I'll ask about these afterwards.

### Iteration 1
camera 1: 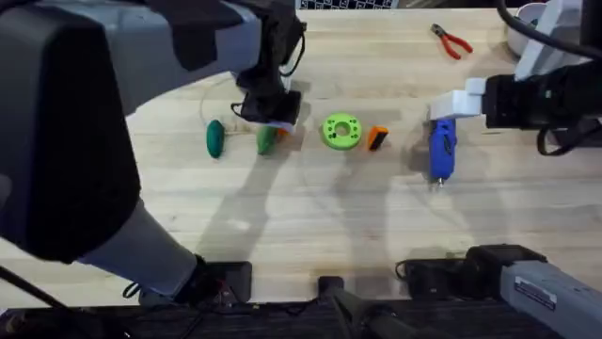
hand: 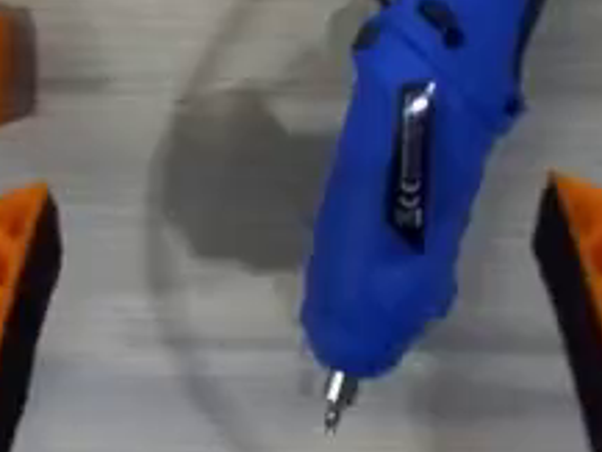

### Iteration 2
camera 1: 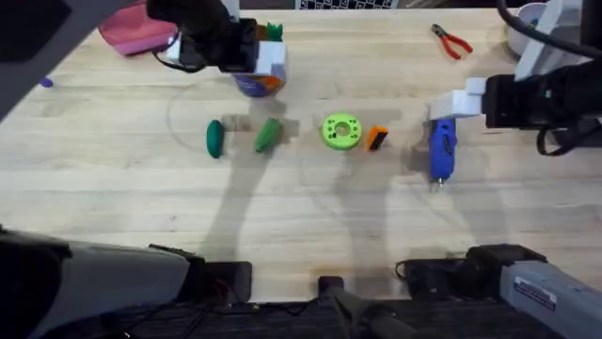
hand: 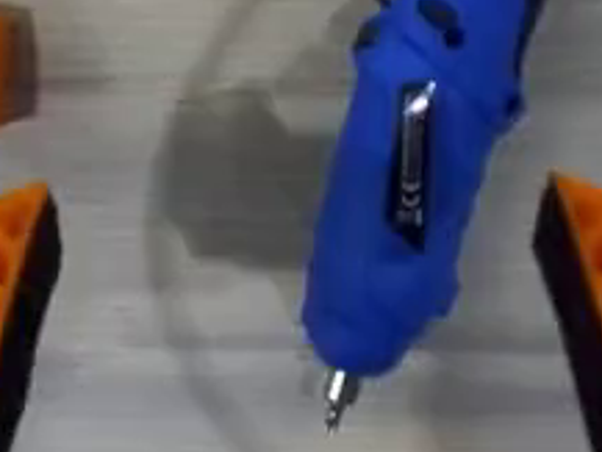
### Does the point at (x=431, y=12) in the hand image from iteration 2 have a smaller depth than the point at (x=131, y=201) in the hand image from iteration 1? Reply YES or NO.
YES

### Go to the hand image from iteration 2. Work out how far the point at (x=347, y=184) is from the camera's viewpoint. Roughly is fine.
31 cm

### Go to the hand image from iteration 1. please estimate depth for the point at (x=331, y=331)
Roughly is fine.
32 cm

